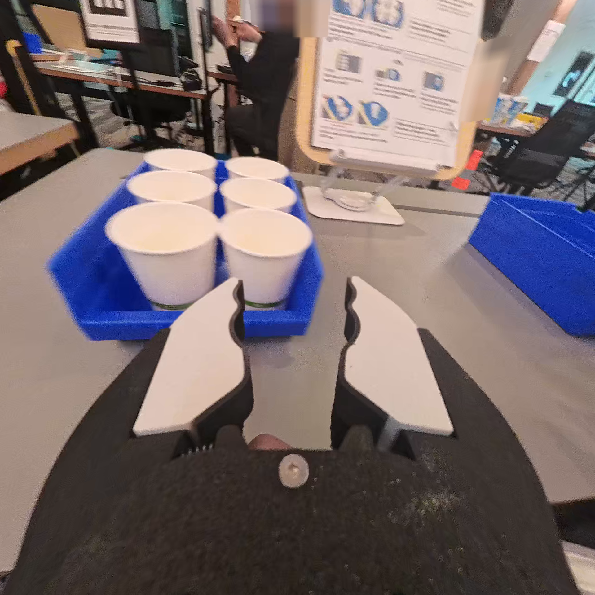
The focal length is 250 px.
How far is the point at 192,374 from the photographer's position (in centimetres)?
7.3

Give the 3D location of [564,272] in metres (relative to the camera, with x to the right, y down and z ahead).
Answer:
(0.398, -0.037, 0.371)

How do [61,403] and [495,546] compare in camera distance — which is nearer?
[495,546]

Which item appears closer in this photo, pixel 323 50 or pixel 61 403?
pixel 61 403

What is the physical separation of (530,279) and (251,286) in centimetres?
47.3

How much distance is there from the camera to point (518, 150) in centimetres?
231.9

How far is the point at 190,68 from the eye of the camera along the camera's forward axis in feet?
6.909

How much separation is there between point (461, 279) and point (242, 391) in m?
0.482

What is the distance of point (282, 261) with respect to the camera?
229 mm

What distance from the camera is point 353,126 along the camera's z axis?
0.428m

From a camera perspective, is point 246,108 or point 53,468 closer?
point 53,468

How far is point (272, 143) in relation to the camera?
5.530ft

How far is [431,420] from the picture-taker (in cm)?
6.2

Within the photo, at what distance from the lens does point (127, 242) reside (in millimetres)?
203

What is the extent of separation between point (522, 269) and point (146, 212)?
573mm

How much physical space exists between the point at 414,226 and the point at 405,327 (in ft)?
1.834

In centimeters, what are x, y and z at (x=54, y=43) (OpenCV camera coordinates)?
(-176.6, -184.9, 181.6)

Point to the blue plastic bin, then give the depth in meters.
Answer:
(96, 289), 0.233 meters
